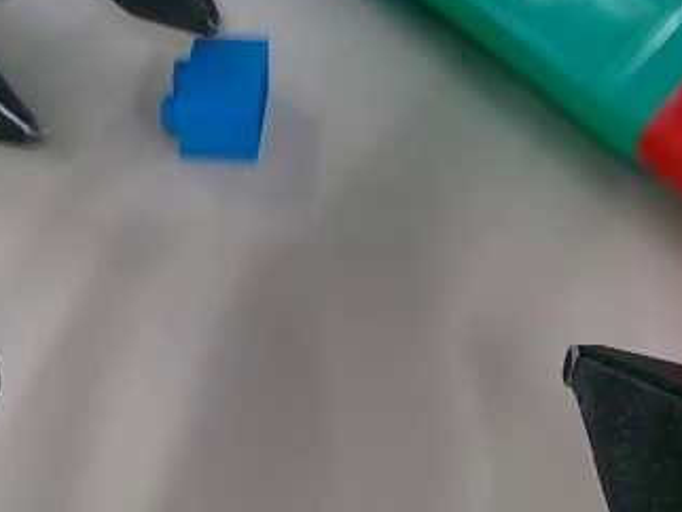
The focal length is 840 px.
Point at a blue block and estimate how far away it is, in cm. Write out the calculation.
Location: (212, 111)
Endpoints: (211, 157), (219, 38)
Apparent size = sqrt((219 - 211)**2 + (157 - 38)**2) = 119 px
Actual size ~ 3.1 cm
Depth = focal length * actual size / apparent size = 840 * 3.1 / 119 = 21.9 cm
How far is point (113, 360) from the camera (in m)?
0.175
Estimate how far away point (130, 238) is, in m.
0.199
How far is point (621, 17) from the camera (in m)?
0.178
